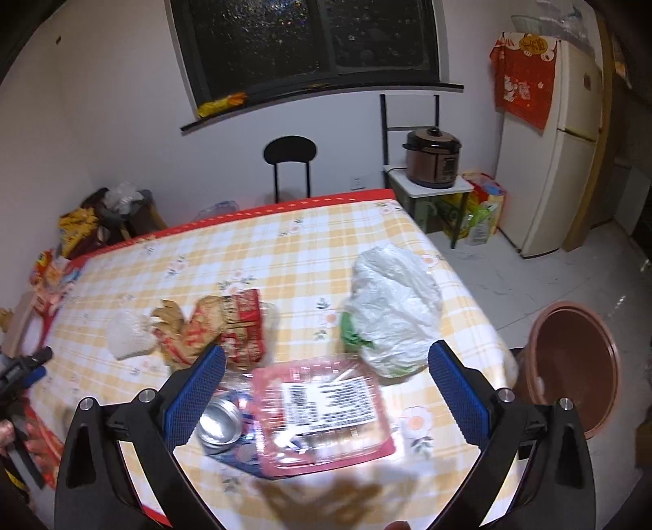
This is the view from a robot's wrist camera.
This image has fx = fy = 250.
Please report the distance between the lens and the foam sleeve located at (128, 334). 30.8 cm
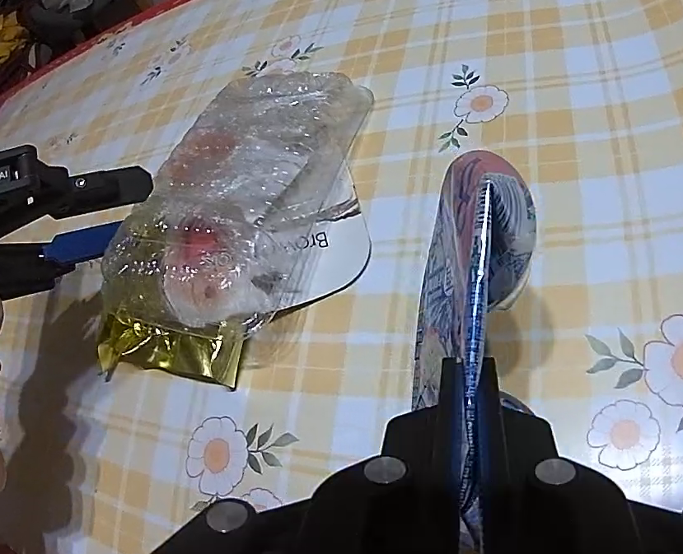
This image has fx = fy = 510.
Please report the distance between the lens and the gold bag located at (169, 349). 26.2 cm
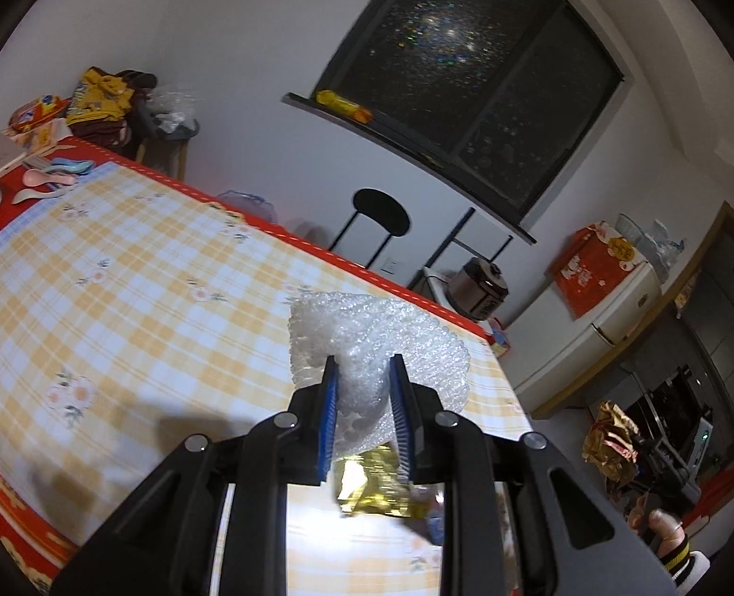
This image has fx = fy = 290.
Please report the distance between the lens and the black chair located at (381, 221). 106.8 cm
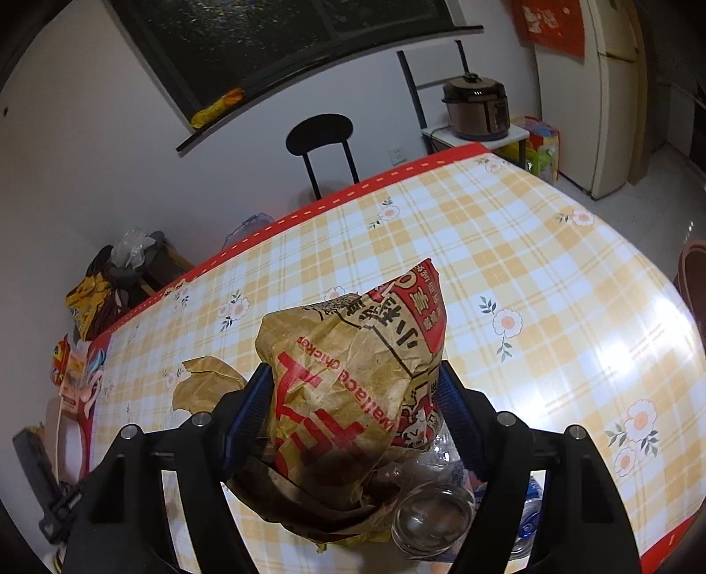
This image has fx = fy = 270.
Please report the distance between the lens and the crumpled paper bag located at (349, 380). 8.8 cm
